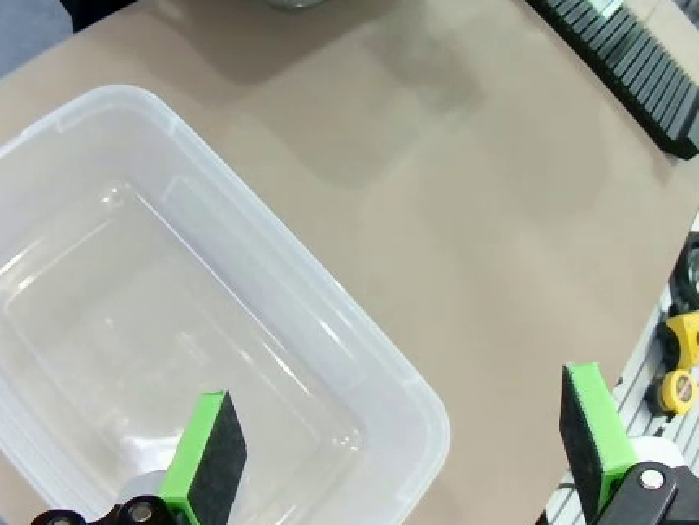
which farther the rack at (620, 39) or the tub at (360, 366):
the rack
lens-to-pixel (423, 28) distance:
62.0 cm
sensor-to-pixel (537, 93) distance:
65.6 cm
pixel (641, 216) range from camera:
65.9 cm
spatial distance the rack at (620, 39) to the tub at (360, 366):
64.0 cm
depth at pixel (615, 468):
10.2 cm
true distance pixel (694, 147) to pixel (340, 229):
52.4 cm
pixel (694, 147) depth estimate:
68.9 cm
